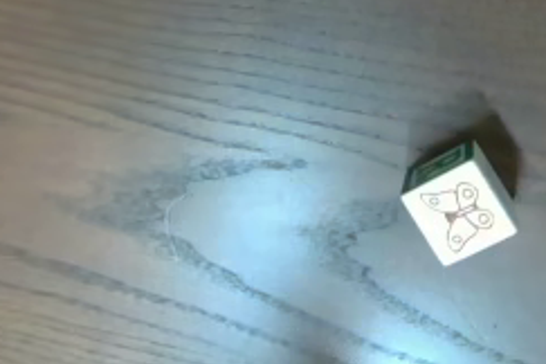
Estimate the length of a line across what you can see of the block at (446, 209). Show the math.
Real size ≈ 3.2 cm
Edges: (417, 224), (499, 183)
Size in pixels = √((499 - 417)² + (224 - 183)²) = 92 px
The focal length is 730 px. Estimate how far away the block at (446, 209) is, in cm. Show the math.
Depth = focal length · real size / size in pixels = 730 · 3.2 / 92 = 25.4 cm
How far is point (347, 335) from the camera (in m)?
0.312
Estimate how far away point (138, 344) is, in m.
0.346
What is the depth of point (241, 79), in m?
0.305
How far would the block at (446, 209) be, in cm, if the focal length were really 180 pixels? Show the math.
Depth = focal length · real size / size in pixels = 180 · 3.2 / 92 = 6.3 cm
